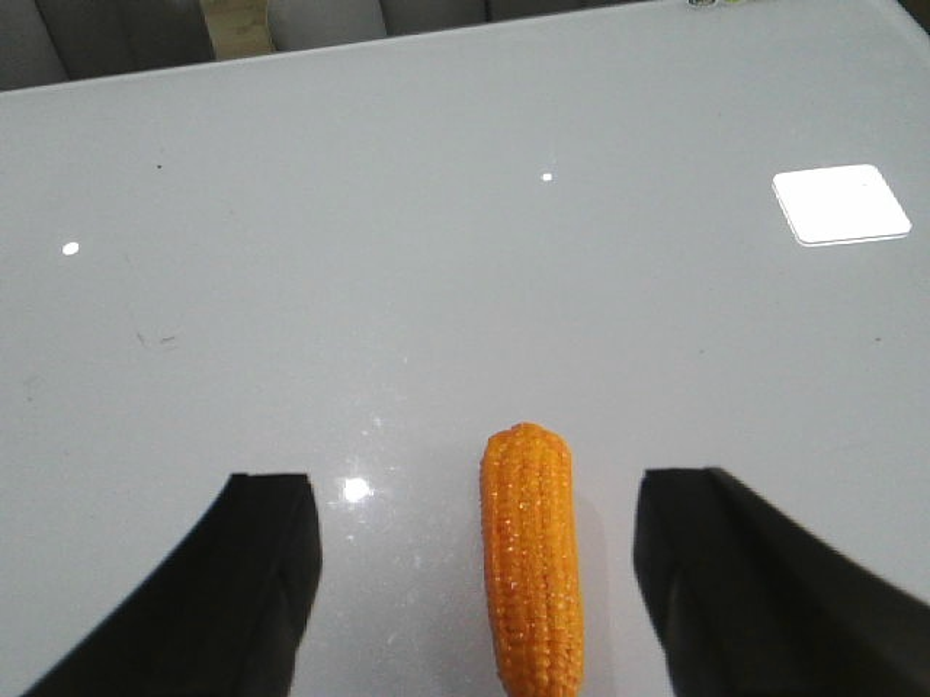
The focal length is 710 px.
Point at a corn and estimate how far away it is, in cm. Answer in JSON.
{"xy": [528, 514], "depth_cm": 32.8}
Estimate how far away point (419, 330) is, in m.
0.472
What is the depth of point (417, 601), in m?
0.353
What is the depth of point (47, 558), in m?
0.394
